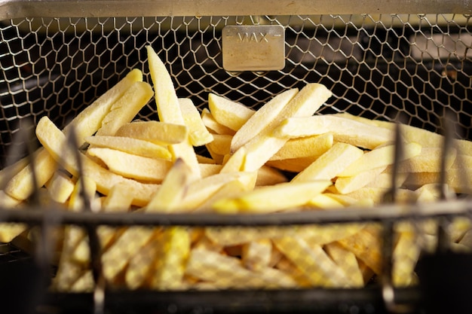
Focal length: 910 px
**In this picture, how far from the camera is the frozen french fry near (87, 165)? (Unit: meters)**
About 0.420 meters.

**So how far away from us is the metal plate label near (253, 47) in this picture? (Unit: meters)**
0.503 meters from the camera.

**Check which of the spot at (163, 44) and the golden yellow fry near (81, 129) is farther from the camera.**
The spot at (163, 44) lies farther out.

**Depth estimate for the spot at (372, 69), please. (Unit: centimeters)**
Somewhere near 51.8 centimeters.

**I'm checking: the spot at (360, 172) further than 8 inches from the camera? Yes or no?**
Yes.

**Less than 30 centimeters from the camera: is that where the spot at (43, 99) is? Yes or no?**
No.

